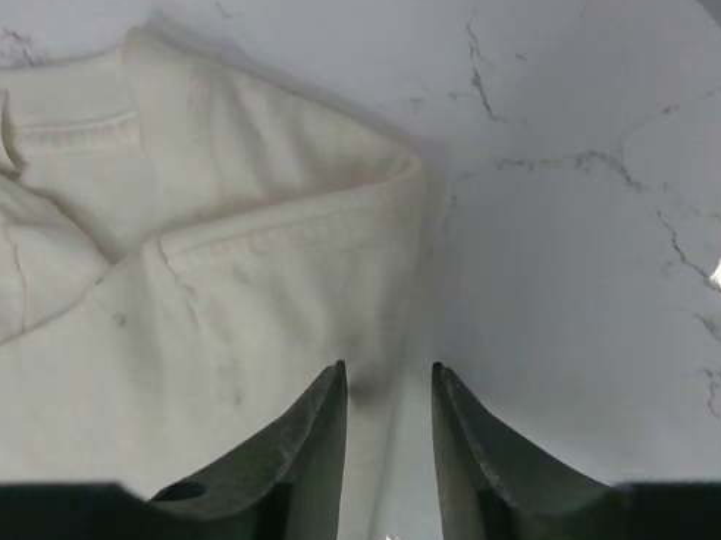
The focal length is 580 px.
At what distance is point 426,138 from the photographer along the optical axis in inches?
5.57

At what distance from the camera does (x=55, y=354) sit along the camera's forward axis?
21.6cm

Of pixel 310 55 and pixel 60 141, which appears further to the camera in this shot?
pixel 60 141

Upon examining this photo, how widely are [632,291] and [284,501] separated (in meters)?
0.094

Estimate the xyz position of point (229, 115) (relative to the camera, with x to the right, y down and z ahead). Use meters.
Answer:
(-0.036, -0.042, 0.162)

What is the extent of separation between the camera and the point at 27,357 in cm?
22.6

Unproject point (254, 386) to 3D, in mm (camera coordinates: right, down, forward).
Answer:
(-31, 35, 172)

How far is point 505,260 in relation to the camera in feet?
0.453

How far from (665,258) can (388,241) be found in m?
0.065

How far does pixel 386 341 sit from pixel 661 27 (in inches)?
3.75

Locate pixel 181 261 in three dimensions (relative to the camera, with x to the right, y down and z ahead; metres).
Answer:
(-0.052, -0.002, 0.171)

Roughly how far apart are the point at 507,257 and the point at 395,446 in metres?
0.064

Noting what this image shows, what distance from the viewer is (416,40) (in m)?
0.138

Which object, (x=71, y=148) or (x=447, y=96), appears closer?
(x=447, y=96)

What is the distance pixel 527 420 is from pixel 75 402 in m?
0.165

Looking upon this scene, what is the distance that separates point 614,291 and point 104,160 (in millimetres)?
158

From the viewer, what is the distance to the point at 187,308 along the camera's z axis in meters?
0.177

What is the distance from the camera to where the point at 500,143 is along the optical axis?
13.4 cm

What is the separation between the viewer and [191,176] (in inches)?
6.76

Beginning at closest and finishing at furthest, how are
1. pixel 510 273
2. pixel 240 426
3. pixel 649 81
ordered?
pixel 649 81, pixel 510 273, pixel 240 426

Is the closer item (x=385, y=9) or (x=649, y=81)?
(x=649, y=81)

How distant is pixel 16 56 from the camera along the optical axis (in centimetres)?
20.0

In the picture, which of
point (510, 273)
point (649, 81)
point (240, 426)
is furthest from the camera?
point (240, 426)
